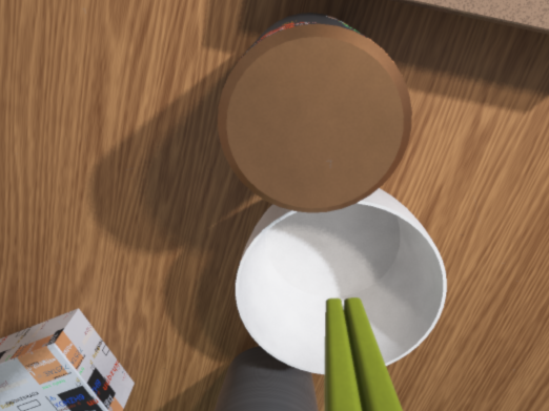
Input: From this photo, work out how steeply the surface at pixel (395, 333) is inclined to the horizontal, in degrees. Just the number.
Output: 84
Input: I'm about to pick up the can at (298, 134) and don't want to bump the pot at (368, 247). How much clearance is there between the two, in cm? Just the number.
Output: 1.4
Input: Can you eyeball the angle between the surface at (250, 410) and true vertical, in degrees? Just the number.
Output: 2
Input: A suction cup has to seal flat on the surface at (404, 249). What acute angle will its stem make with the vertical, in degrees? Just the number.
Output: 69
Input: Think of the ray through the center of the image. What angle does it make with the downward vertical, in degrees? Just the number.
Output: 26
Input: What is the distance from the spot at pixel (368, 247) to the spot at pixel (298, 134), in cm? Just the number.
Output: 15.9
